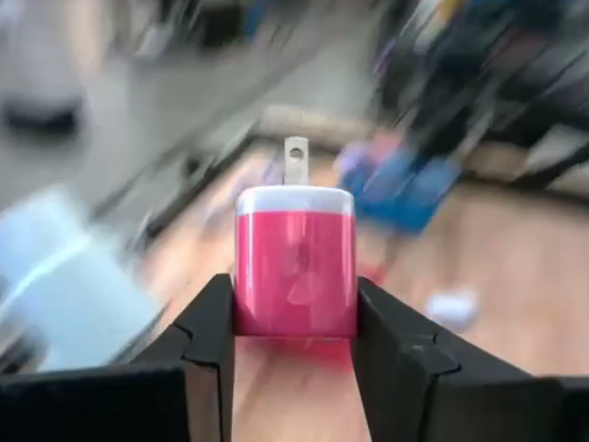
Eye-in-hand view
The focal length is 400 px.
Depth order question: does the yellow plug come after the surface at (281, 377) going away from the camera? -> This photo doesn't show any yellow plug.
Give the pixel coordinates of the pink plug. -> (292, 255)
Would you say the surface at (300, 160) lies more than 0.09 metres from where the camera is? -> Yes
The surface at (98, 238) and the surface at (10, 90): distance, in m? Roughly is fine. -> distance from the surface at (98, 238) to the surface at (10, 90) is roughly 3.90 metres
